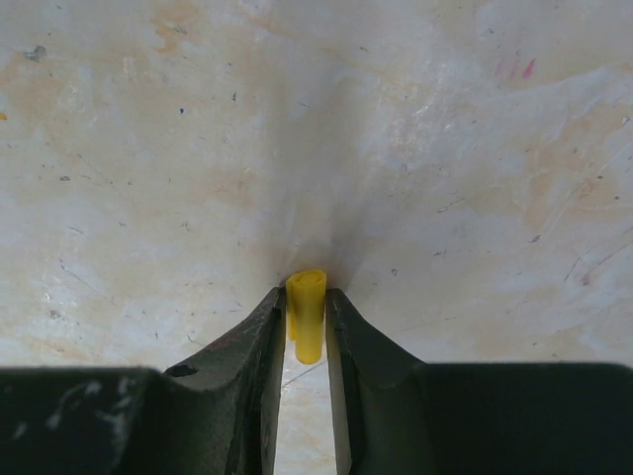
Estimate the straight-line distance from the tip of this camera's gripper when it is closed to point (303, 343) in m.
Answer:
0.020

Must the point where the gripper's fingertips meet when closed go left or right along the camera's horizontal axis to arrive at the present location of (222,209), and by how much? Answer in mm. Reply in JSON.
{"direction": "left", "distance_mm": 28}

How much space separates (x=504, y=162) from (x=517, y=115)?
0.048ft

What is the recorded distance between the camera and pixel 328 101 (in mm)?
113

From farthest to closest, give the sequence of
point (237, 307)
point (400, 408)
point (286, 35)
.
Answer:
point (237, 307), point (286, 35), point (400, 408)

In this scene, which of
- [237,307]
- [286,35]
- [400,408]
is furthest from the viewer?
[237,307]

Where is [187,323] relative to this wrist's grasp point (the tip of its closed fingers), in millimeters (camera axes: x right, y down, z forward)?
(-49, 14, 10)

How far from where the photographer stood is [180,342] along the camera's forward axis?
0.542ft

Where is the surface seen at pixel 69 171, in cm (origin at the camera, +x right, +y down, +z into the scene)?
(-8.1, -2.3, 12.6)

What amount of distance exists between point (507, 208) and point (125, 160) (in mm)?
127

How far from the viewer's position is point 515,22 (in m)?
0.102

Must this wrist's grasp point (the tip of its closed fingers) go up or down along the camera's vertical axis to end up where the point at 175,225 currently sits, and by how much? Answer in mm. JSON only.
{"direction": "up", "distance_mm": 26}

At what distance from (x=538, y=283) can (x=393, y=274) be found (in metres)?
0.056

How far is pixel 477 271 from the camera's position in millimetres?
143

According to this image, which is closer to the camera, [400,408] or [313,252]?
[400,408]

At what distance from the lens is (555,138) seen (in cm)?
11.7

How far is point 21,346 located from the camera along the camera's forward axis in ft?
0.554

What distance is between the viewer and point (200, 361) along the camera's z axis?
7.8 cm

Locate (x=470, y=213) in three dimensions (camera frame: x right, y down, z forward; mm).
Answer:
(52, -9, 131)

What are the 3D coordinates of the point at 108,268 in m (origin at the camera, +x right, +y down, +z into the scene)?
(-0.079, 0.011, 0.146)

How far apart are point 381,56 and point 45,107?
0.330 ft

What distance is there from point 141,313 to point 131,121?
0.078 meters

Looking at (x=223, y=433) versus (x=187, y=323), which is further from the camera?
(x=187, y=323)

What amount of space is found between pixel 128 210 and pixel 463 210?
0.114 m

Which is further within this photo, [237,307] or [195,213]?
[237,307]

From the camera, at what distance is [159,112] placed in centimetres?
11.5

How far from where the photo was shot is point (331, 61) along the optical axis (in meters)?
0.107
